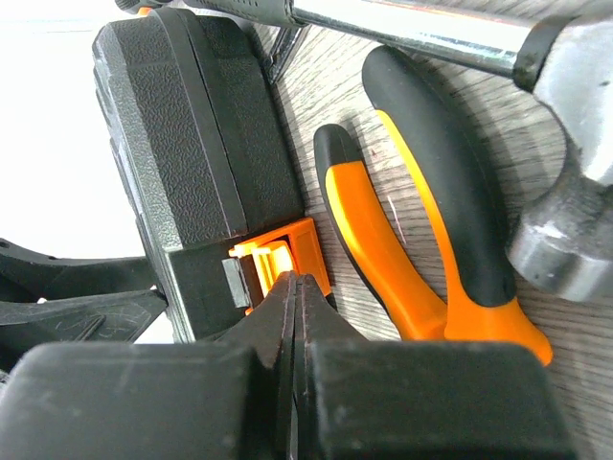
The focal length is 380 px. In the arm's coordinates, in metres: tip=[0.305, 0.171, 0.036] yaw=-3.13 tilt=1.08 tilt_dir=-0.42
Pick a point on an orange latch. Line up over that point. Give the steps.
Orange latch: pixel (287, 251)
Spot straight below the gripper: (350, 260)
Gap right in the image ≈ -0.007 m
Gap up in the image ≈ 0.009 m
Image right, in the arm's axes = (cos(yaw), sin(yaw)) = (cos(-3.13), sin(-3.13)) = (-1.000, -0.012)
Image up, in the arm's axes = (-sin(yaw), cos(yaw)) = (0.012, -1.000)
Move = gap right · image right + gap up · image up = -0.007 · (-1.000, -0.012) + 0.009 · (0.012, -1.000) = (0.007, -0.009) m
Target = tip + move = (0.305, 0.171) + (0.007, -0.009) = (0.312, 0.162) m
Length of the move = √(0.007² + (-0.009)²) = 0.011 m
Lined up before the move (within 0.02 m)? 0.011 < 0.02, so yes
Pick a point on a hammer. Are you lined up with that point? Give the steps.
Hammer: pixel (575, 220)
Spot straight below the gripper: (350, 260)
Gap right in the image ≈ 0.082 m
Gap up in the image ≈ 0.058 m
Image right, in the arm's axes = (cos(yaw), sin(yaw)) = (cos(-3.13), sin(-3.13)) = (-1.000, -0.012)
Image up, in the arm's axes = (-sin(yaw), cos(yaw)) = (0.012, -1.000)
Move = gap right · image right + gap up · image up = 0.082 · (-1.000, -0.012) + 0.058 · (0.012, -1.000) = (-0.081, -0.059) m
Target = tip + move = (0.305, 0.171) + (-0.081, -0.059) = (0.224, 0.112) m
Length of the move = √((-0.081)² + (-0.059)²) = 0.100 m
Lined up (within 0.02 m)? 0.100 ≥ 0.02, so no
